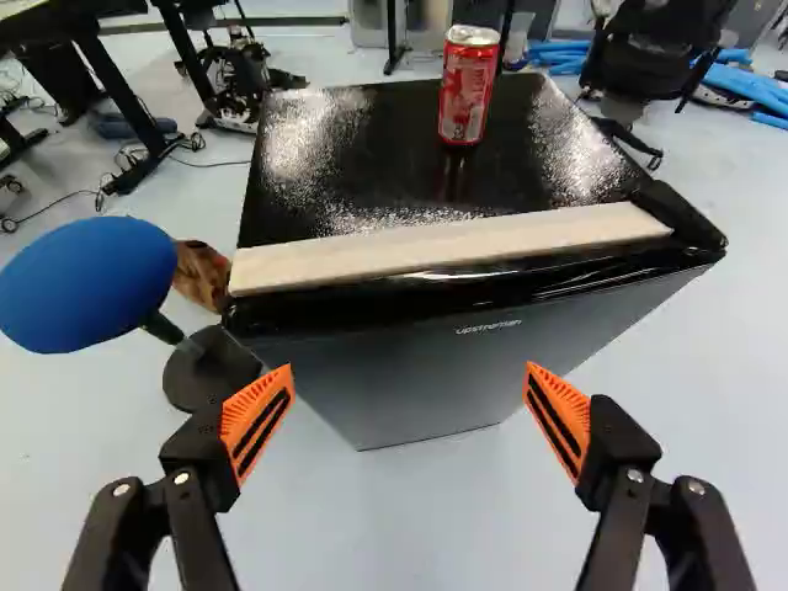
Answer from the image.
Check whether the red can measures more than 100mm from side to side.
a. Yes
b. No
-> b
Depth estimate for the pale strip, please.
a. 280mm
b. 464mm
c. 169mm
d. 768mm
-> a
